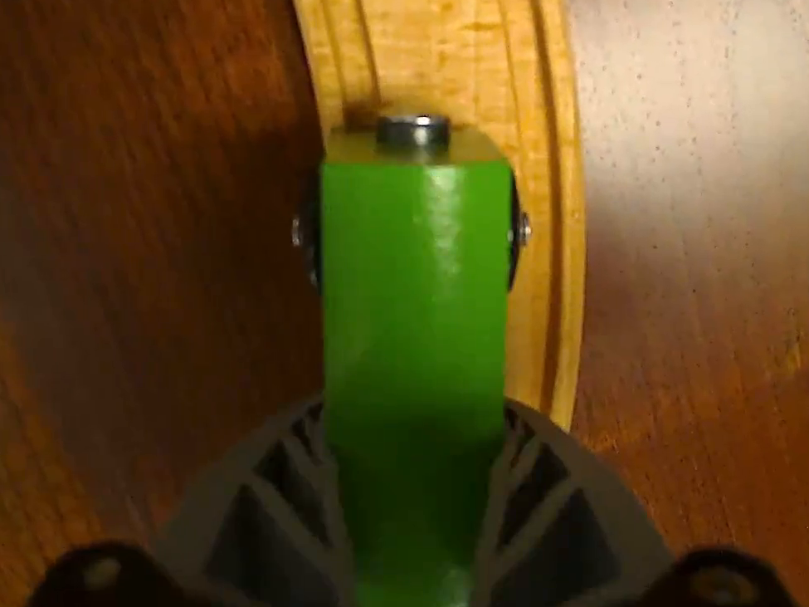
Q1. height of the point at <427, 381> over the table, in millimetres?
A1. 43 millimeters

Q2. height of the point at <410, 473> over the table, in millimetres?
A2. 42 millimeters

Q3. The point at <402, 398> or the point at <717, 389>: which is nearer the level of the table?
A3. the point at <717, 389>

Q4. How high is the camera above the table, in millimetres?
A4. 135 millimeters

